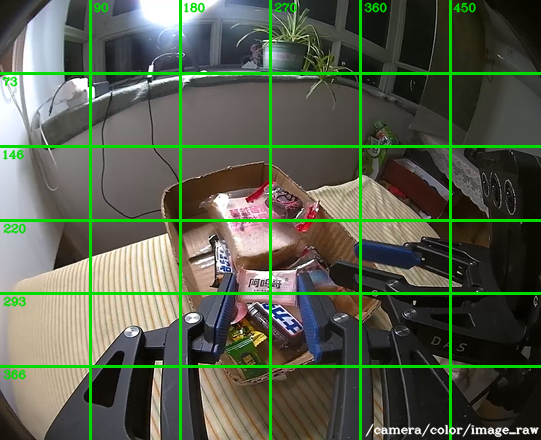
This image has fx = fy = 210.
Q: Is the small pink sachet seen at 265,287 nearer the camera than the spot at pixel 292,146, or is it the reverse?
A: small pink sachet seen at 265,287
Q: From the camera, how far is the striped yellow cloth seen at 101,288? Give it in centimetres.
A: 20.2
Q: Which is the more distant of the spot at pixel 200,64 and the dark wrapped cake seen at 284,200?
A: spot at pixel 200,64
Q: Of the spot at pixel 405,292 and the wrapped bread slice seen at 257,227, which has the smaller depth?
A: spot at pixel 405,292
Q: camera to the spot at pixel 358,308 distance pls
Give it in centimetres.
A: 21.4
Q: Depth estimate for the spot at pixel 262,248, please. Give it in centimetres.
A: 21.8
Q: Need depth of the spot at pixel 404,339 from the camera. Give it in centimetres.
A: 5.8
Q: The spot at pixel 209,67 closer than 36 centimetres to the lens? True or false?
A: False
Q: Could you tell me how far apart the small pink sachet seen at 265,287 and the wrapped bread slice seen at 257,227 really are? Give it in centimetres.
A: 12.7
